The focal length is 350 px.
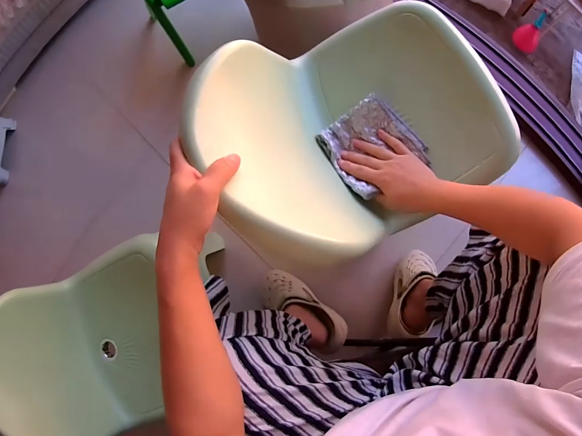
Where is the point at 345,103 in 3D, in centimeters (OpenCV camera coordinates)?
(8.6, -18.5, 53.4)

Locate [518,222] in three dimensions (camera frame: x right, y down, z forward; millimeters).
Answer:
(237, 2, 306)

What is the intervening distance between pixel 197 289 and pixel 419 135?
384 millimetres

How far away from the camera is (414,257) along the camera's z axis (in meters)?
0.765

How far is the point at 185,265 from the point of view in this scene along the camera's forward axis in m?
0.299

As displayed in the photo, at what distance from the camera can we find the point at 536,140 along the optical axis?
2.739ft

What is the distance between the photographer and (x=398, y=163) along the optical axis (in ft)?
1.545

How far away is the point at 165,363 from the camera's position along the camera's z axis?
0.294 m

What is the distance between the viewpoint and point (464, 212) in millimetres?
371

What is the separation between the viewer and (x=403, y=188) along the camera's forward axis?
430mm

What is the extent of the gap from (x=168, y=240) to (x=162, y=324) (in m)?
0.079

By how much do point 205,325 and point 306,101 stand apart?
0.368 metres

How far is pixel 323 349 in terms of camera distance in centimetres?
66.1

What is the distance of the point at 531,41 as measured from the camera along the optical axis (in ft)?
2.759

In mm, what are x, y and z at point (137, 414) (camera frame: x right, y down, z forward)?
(-296, 362, 530)

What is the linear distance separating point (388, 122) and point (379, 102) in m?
0.033
